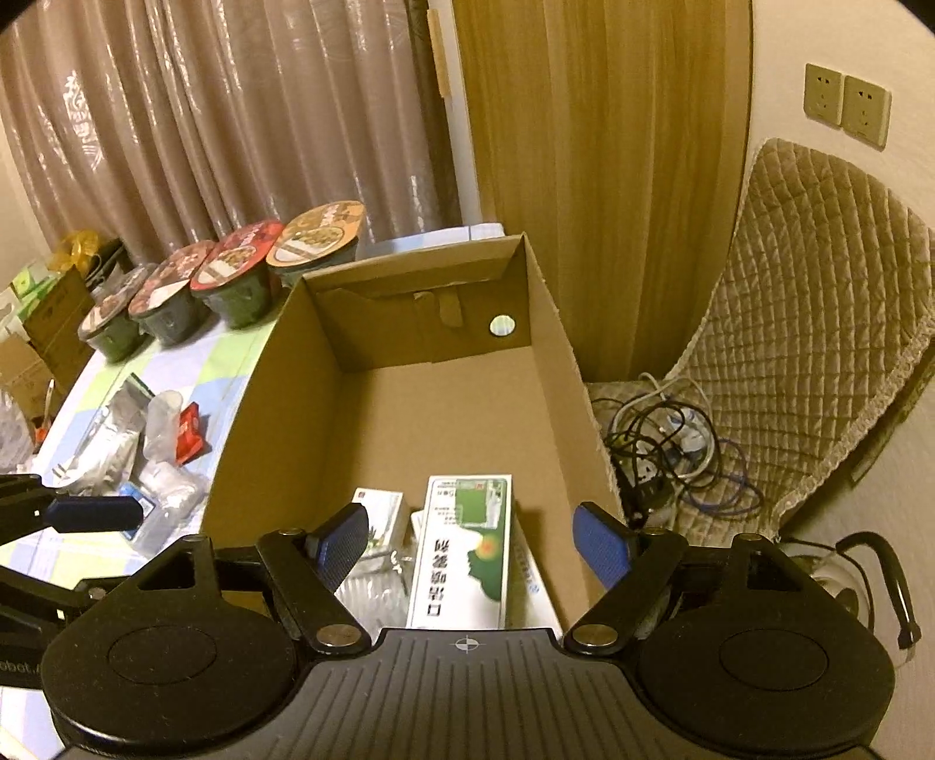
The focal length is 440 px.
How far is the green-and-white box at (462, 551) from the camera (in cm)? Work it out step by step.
True span ≈ 5.4 cm
Endpoints: (416, 549), (510, 554)
Span in the image = √((510 - 416)² + (554 - 549)²) = 94 px
Distance = focal length · true span / span in the image = 440 · 5.4 / 94 = 25.3 cm
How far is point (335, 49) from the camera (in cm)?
95.0
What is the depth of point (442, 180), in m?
1.323
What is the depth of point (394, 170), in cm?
128.4
